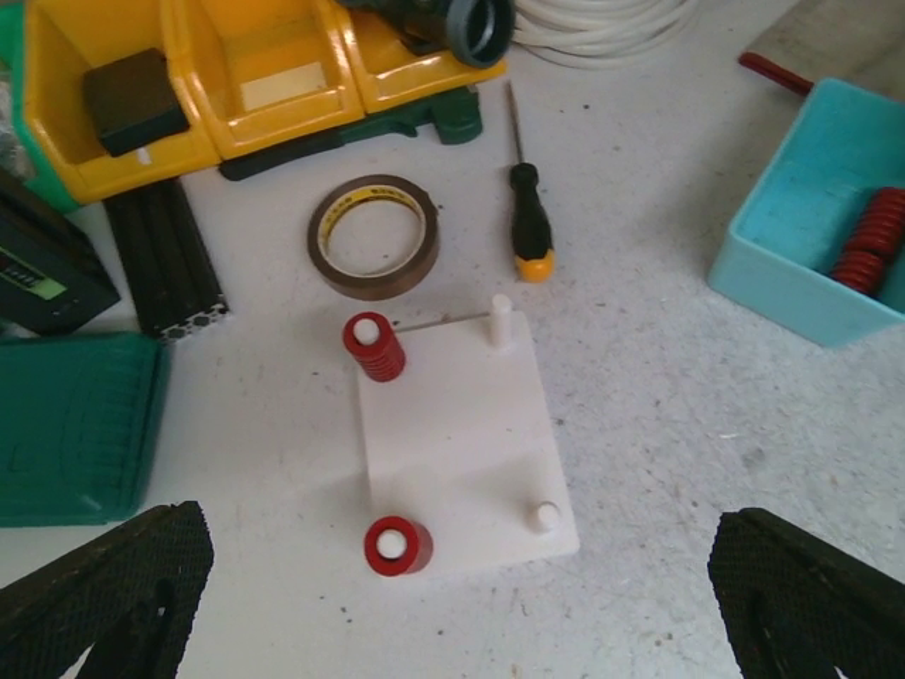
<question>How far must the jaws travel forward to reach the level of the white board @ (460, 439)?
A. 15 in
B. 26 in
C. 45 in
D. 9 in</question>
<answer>D</answer>
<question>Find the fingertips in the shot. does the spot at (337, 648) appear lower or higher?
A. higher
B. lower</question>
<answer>B</answer>
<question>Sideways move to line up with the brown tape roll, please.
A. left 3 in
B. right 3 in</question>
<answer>A</answer>
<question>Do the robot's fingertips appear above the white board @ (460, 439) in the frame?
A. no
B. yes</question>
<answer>A</answer>
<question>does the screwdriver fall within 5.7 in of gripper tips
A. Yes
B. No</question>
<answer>B</answer>
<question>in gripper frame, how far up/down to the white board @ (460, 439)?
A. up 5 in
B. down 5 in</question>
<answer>B</answer>
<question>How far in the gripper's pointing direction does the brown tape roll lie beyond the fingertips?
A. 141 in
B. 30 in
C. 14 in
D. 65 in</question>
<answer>C</answer>
